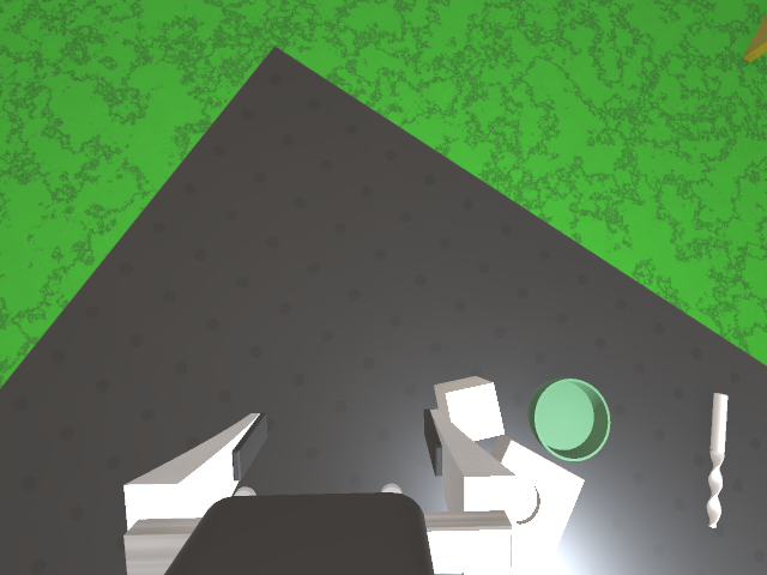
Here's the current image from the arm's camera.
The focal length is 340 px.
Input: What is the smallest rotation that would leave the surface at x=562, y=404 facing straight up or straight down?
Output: 0 degrees
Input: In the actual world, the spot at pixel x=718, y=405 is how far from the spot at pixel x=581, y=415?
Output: 11.4 centimetres
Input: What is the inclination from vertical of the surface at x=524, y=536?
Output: 90 degrees
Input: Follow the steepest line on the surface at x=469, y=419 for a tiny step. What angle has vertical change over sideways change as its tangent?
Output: 0 degrees
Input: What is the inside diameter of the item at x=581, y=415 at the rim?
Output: 5.5 centimetres
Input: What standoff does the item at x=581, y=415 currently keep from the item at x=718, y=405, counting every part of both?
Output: 9.7 centimetres
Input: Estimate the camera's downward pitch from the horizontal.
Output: 82 degrees
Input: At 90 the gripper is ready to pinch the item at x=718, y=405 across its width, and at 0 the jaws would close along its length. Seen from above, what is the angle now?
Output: 78 degrees
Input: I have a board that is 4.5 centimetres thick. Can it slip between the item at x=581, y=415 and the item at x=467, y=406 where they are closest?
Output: No
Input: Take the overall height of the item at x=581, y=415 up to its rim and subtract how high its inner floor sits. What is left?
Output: 1.3 centimetres
